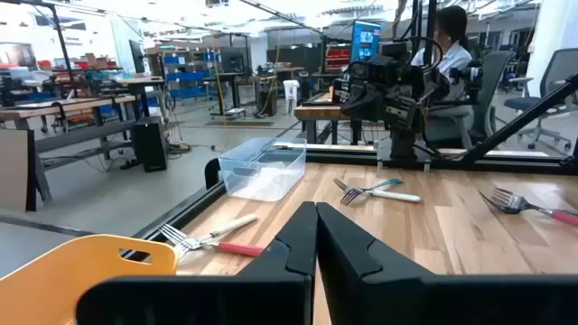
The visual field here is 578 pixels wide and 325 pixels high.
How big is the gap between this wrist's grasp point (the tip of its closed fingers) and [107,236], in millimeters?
304

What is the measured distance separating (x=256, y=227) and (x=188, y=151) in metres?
4.011

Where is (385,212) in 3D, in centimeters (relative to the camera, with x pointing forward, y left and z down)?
(50.9, -16.4, 8.3)

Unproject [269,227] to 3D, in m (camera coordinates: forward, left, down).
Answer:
(0.484, 0.035, 0.102)

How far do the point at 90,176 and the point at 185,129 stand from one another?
215.4cm

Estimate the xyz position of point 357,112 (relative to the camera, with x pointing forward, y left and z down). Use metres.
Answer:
(0.554, -0.125, -0.100)

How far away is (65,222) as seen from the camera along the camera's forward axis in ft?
7.684

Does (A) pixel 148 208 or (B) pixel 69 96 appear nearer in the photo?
(A) pixel 148 208

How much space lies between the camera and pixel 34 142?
104.85 inches

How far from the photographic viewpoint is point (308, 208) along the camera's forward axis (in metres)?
0.099

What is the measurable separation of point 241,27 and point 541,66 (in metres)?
4.692

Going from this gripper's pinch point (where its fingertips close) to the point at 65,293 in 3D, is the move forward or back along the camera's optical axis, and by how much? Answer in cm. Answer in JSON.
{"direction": "forward", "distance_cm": 19.6}

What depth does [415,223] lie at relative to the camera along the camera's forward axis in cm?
47.1

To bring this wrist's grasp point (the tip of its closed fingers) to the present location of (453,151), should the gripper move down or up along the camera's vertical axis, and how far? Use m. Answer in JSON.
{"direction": "up", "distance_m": 0.055}

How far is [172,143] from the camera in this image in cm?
431.2

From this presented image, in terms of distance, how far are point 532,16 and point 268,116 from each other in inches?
174.22

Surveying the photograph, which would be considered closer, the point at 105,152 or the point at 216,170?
the point at 216,170

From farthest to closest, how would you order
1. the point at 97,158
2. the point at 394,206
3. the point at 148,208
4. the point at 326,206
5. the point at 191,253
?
the point at 97,158, the point at 148,208, the point at 394,206, the point at 191,253, the point at 326,206

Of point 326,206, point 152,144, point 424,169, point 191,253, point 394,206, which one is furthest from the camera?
point 152,144

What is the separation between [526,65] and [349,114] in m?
5.488

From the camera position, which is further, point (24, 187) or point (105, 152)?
point (105, 152)

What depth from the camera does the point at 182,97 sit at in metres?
5.601

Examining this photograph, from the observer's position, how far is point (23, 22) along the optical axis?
12.615ft

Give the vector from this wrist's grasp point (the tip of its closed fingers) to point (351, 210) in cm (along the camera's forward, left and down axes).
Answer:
(41.3, -9.8, 6.3)

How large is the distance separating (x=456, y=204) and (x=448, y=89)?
1.463 feet

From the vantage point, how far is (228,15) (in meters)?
5.066

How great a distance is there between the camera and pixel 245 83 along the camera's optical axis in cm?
558.0
